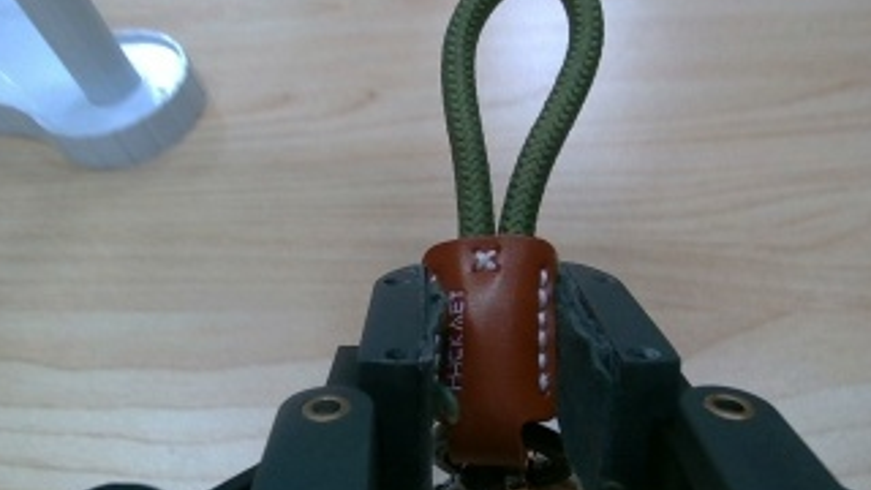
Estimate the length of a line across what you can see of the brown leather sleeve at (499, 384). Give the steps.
True size ≈ 3.6 cm
Edge pixels: (489, 239), (506, 467)
Size in pixels = √((506 - 489)² + (467 - 239)²) = 229 px
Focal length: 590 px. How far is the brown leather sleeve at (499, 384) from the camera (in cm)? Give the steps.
Distance = focal length · true size / size in pixels = 590 · 3.6 / 229 = 9.3 cm
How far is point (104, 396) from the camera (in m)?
0.166
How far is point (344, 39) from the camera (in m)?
0.245
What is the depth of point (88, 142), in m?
0.206
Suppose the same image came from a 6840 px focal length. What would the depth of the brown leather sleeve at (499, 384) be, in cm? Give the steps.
Distance = focal length · true size / size in pixels = 6840 · 3.6 / 229 = 107.5 cm
